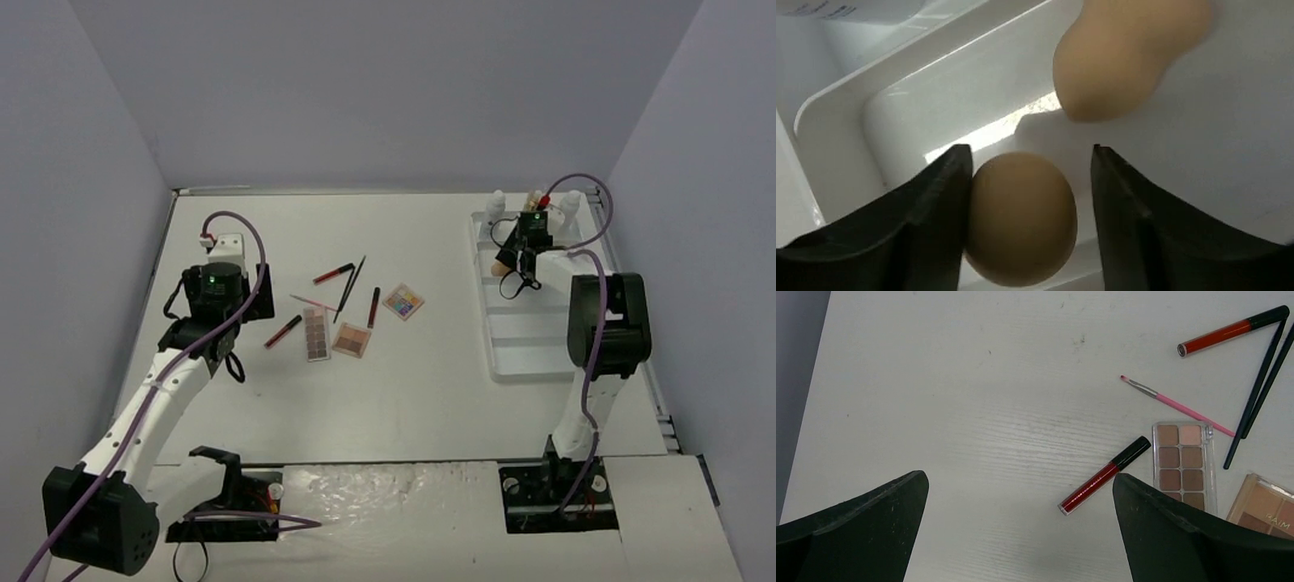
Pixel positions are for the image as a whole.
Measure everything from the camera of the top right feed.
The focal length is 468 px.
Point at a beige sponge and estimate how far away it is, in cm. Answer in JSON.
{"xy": [1019, 218], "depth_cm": 12.5}
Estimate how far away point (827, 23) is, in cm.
19.6
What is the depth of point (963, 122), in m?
0.182
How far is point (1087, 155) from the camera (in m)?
0.170
